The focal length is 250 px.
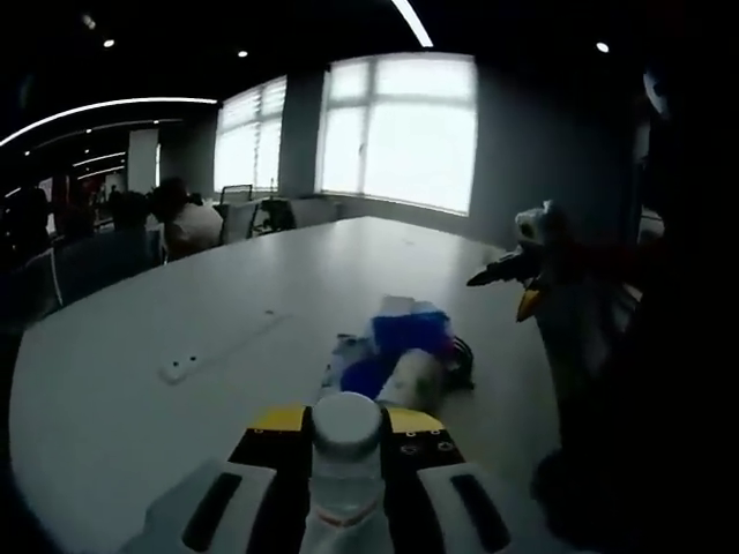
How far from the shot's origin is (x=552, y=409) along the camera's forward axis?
0.878 ft

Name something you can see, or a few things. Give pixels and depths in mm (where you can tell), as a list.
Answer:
- paper cup [412,377]: 275 mm
- water bottle [344,463]
- black cable [461,359]

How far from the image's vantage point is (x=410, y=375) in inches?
10.97

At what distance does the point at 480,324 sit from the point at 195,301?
0.652m

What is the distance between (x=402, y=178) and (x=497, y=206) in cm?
95.4

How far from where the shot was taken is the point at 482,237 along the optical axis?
1923mm

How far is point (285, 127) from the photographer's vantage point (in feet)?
8.301

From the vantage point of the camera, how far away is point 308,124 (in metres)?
2.369

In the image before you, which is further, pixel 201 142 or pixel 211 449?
pixel 201 142

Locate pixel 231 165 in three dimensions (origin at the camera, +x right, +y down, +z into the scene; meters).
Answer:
(-2.176, -2.097, 3.288)

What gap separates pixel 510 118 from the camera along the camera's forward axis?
1376 mm

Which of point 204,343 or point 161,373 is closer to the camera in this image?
point 161,373

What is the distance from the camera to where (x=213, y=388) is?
0.290 m

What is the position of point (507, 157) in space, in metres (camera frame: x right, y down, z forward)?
(1.201, -1.107, 1.547)

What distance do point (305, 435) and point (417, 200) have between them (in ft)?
7.845

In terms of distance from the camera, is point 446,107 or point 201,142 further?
point 201,142

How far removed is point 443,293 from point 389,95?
235.9cm

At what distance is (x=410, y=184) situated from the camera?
7.187 feet
